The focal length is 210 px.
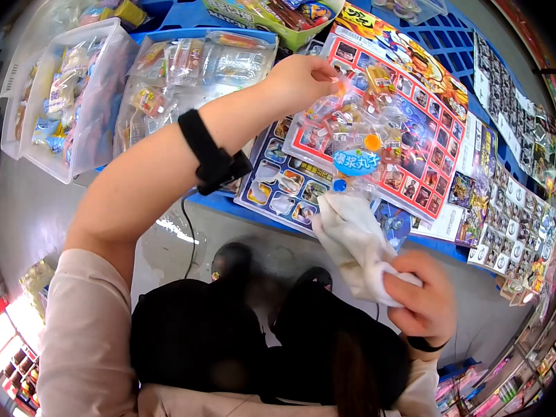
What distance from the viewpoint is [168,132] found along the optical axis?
0.157 m

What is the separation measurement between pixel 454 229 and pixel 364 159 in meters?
0.369

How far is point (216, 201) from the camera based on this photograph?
1.246ft

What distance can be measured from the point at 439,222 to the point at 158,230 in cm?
73.5

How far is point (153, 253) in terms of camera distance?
1.808 feet

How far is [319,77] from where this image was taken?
0.248m

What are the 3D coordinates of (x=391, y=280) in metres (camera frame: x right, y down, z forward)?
(0.092, 0.056, 0.147)

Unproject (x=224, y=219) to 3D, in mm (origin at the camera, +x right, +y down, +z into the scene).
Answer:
(-137, 29, 538)

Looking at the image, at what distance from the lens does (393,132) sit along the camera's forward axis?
0.988 ft

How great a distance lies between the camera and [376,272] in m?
0.149

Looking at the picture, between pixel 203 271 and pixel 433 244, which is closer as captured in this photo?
pixel 433 244

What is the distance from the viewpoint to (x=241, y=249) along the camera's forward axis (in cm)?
52.5

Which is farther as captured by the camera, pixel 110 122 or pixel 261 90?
pixel 110 122

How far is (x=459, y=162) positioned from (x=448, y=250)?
0.755 ft

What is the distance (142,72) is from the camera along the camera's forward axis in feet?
0.838

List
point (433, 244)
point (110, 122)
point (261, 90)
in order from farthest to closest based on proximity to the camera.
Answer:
point (433, 244) → point (110, 122) → point (261, 90)

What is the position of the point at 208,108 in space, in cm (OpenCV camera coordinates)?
(-6.1, -9.0, 16.9)

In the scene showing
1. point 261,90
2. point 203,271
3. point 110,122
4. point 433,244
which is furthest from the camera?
point 203,271

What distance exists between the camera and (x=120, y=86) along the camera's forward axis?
270mm

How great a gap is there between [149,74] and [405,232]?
58.7 centimetres

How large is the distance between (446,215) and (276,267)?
1.563ft

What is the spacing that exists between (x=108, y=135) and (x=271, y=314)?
0.637m

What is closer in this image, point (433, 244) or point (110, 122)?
point (110, 122)
